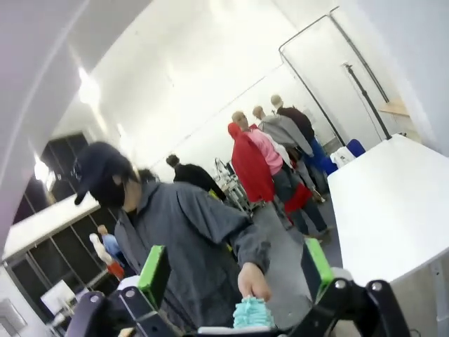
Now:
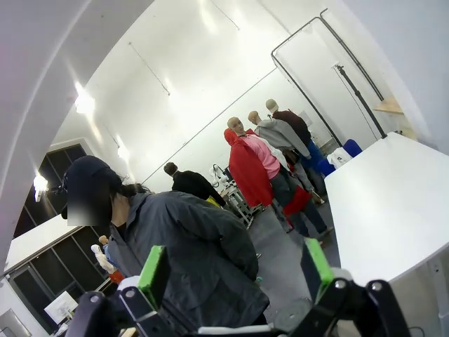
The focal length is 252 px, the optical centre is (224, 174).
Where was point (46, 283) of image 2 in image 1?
[43, 272]
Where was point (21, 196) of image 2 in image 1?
[21, 183]
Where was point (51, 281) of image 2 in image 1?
[48, 270]
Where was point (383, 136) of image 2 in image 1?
[387, 137]
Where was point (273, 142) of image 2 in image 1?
[277, 138]
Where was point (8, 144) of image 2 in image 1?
[10, 131]
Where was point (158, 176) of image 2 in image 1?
[159, 168]
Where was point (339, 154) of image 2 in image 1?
[343, 153]
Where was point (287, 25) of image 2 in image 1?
[296, 22]
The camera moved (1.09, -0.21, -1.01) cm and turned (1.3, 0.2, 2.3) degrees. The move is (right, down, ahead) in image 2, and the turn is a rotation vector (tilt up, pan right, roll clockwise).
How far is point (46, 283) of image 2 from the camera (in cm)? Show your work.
Match in image 1: (43, 272)
Lens distortion: too large to triangulate
Depth ≈ 492.7 cm
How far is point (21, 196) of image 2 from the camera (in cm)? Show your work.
Match in image 1: (21, 183)
Lens distortion: too large to triangulate
Depth ≈ 213.7 cm
